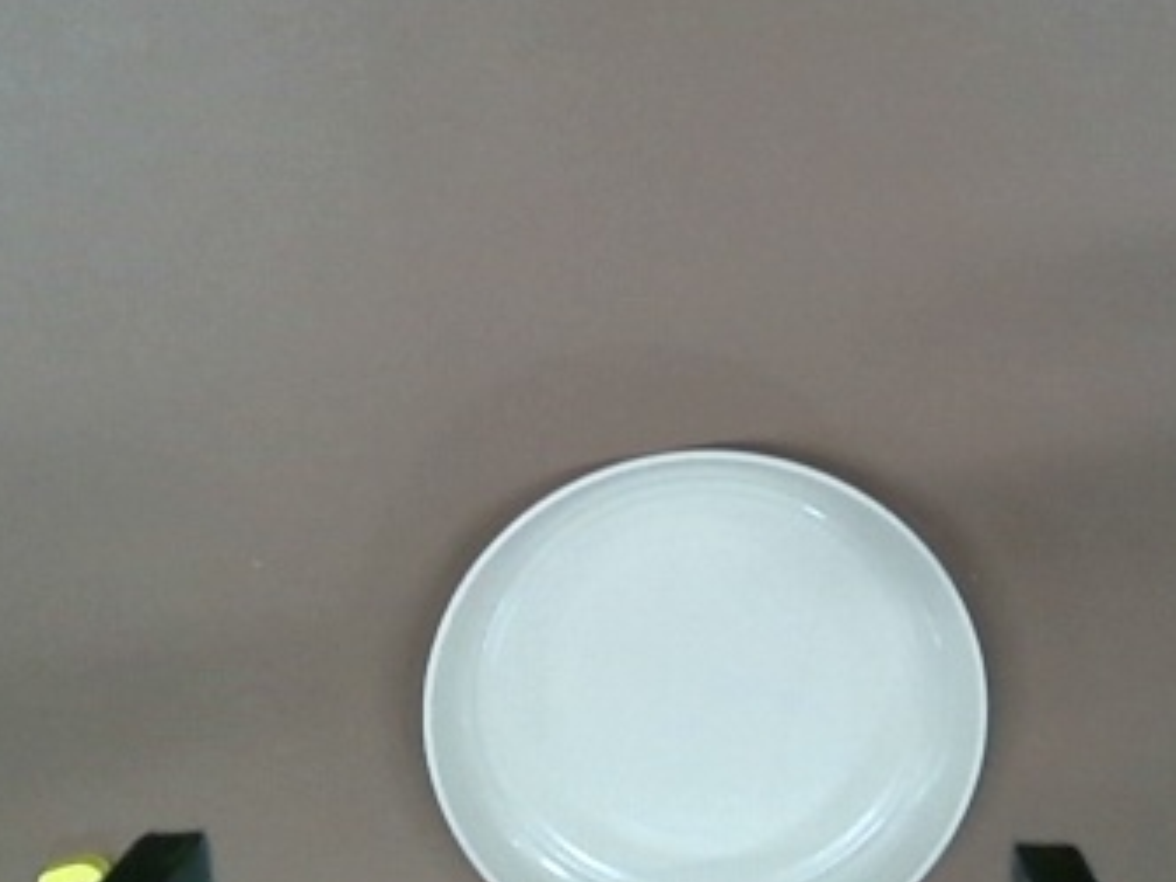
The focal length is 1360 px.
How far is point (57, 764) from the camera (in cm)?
49.9
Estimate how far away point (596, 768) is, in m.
0.501
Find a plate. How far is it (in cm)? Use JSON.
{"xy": [708, 680], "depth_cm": 49.7}
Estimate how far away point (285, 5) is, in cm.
45.3
